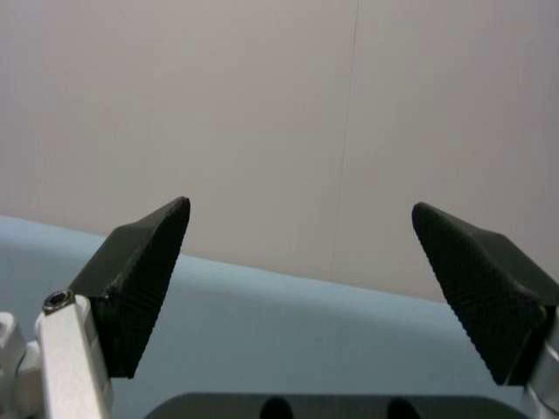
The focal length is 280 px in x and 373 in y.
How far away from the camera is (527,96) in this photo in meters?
0.70

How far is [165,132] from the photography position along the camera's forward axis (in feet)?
2.69

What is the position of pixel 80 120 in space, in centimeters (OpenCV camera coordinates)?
(-59.3, -20.7, 84.2)

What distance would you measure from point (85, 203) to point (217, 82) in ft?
1.63

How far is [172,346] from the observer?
2.104 ft

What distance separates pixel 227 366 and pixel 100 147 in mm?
619

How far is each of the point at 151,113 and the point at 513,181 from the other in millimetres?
995

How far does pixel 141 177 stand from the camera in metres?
0.83

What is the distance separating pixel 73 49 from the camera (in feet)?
2.72

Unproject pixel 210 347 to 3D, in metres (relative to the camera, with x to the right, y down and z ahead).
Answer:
(-0.152, 0.234, 0.643)

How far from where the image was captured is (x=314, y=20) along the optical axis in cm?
75.5

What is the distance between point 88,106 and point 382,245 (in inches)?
35.92

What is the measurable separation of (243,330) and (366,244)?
0.38 m

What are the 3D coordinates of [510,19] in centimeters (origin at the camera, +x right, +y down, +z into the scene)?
(57.7, -35.5, 68.9)

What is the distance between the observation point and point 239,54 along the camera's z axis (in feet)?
2.58

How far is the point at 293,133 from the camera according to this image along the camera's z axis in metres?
0.78

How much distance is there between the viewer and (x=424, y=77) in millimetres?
738

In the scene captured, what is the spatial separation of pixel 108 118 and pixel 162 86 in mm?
184
